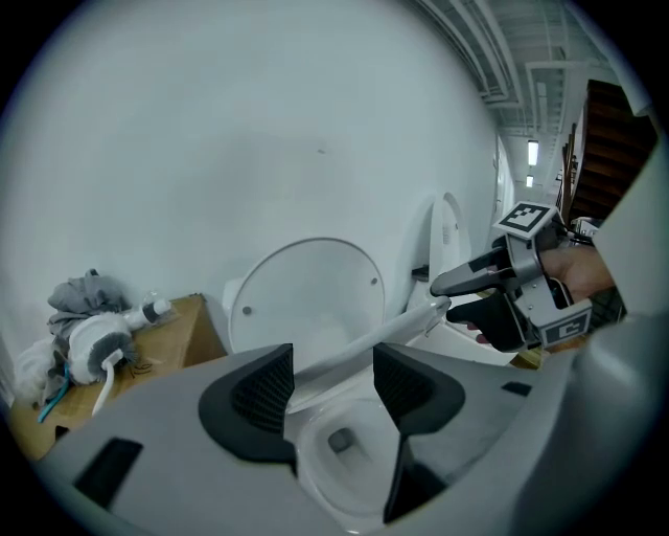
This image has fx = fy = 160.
Query: Quick one: depth of the surface at <321, 370>?
Result: 8.7 cm.
Query: how far away is the surface at <359, 330> from the camera in this shot
Result: 37.9 cm.
Query: In terms of distance from the camera, does the surface at <201, 171> exceed the surface at <431, 143>? Reply YES or NO.
Result: NO.
